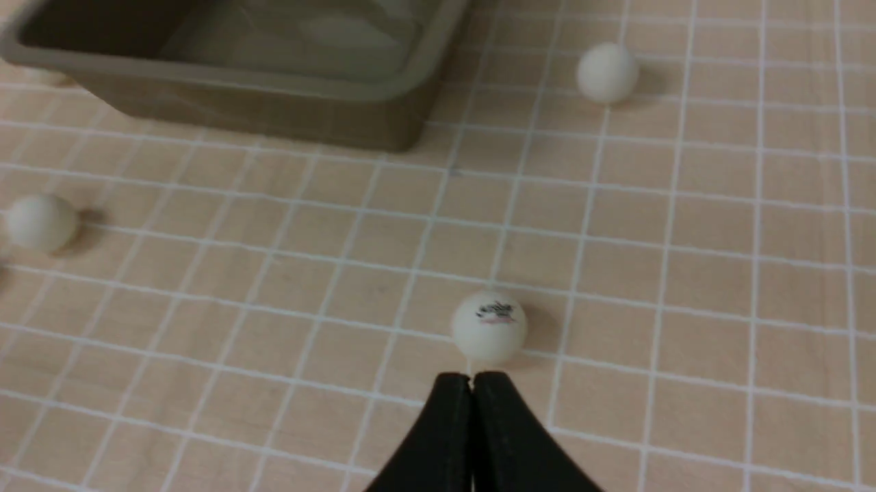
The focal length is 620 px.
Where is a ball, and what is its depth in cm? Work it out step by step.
Position in the image: (488, 316)
Edges: (452, 319), (526, 334)
Size in pixels = √((526 - 452)² + (334 - 319)²) = 76 px
Actual size ≈ 3.8 cm
Distance from the camera = focal length · actual size / size in pixels = 620 · 3.8 / 76 = 31.0 cm
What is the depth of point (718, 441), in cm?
30.4
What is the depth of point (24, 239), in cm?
39.5
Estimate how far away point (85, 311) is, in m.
0.392
